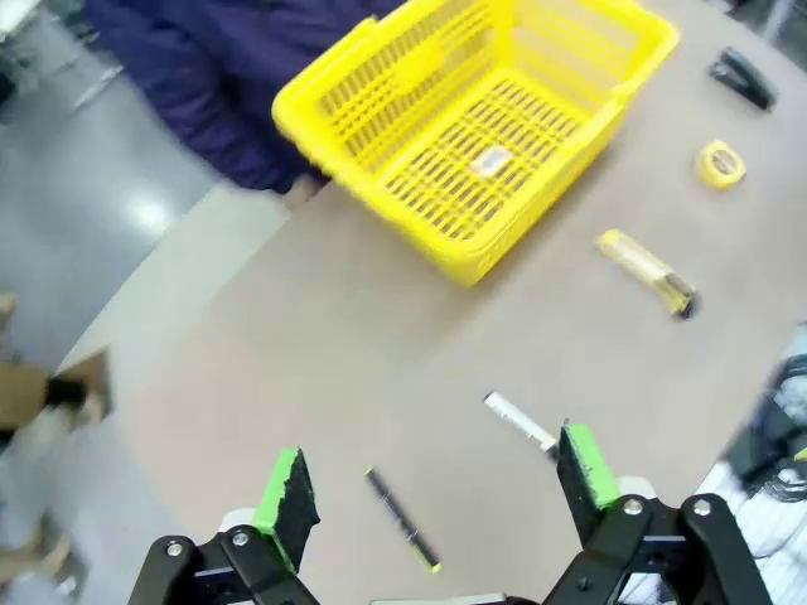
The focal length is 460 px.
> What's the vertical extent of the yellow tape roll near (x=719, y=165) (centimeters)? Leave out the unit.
2.2
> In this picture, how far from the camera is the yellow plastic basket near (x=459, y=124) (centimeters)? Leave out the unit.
57.6
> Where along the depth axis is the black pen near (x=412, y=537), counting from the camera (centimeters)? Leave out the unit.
44.4
